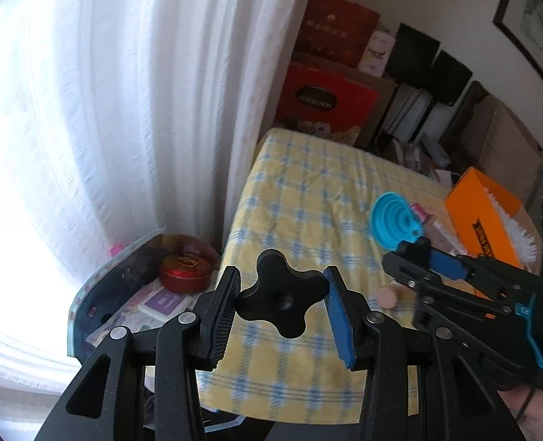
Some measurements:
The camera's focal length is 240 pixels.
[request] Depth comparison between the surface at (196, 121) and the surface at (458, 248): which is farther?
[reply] surface at (196, 121)
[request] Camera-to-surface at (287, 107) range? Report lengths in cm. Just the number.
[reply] 60.9
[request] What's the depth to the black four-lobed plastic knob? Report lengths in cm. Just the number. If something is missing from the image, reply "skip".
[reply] 10.3
